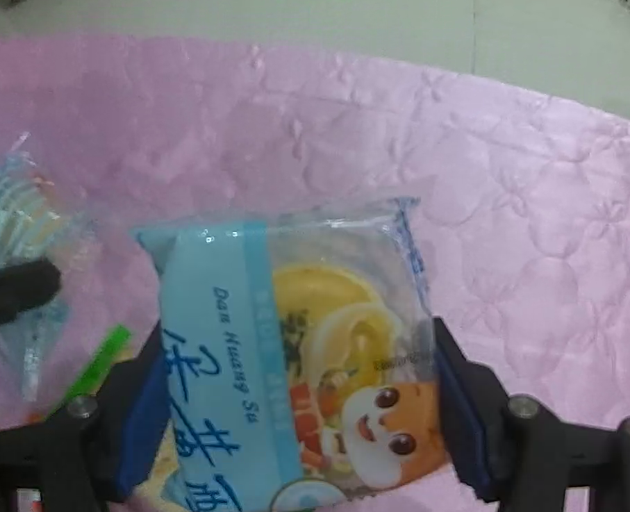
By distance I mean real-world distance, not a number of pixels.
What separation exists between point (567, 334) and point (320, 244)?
6.80 inches

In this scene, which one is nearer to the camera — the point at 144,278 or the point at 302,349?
the point at 302,349

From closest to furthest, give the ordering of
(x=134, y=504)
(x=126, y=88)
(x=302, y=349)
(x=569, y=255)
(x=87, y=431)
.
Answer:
(x=87, y=431) → (x=302, y=349) → (x=134, y=504) → (x=569, y=255) → (x=126, y=88)

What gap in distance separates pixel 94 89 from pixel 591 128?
1.272 ft

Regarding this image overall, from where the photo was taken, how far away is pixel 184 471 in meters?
0.079

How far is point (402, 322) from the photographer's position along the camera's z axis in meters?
0.088

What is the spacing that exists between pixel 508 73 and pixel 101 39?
80.0cm

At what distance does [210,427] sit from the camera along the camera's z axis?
0.081 meters

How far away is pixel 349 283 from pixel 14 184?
0.139m

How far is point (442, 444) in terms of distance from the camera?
0.082 metres

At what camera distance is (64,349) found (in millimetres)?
220

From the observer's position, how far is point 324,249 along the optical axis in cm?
9.0

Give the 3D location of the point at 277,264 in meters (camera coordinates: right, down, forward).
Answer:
(-0.008, 0.002, 0.089)

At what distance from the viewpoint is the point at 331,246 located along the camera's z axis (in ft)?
0.295

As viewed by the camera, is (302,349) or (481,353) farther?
(481,353)

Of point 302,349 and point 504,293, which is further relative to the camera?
point 504,293

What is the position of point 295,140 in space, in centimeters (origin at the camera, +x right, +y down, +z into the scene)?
(-1.2, -7.1, 25.8)

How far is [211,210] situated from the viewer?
0.245 m

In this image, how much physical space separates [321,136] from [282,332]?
0.193 metres

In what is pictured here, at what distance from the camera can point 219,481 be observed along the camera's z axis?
79 millimetres

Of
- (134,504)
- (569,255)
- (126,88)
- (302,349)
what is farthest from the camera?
(126,88)

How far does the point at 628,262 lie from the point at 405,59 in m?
0.763

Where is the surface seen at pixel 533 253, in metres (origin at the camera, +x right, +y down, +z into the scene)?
(0.120, 0.001, 0.213)
